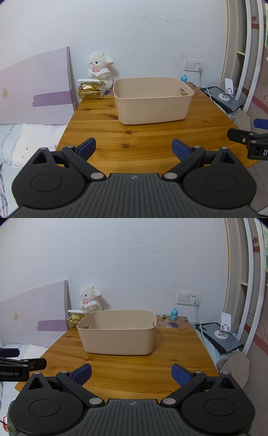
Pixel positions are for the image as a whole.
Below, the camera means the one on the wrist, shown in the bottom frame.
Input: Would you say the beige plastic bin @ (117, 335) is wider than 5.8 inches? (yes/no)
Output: yes
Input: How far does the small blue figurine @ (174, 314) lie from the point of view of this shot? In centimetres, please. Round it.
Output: The small blue figurine @ (174, 314) appears at a camera distance of 76 centimetres.
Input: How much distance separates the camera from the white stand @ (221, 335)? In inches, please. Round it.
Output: The distance from the camera to the white stand @ (221, 335) is 25 inches.
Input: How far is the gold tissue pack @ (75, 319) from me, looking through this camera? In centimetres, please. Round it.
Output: The range from the camera to the gold tissue pack @ (75, 319) is 70 centimetres.
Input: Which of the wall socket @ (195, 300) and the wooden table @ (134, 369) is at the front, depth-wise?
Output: Comparing the wall socket @ (195, 300) with the wooden table @ (134, 369), the nearer to the camera is the wooden table.
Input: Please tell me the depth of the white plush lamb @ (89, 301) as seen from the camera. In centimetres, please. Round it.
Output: The distance from the camera to the white plush lamb @ (89, 301) is 75 centimetres.
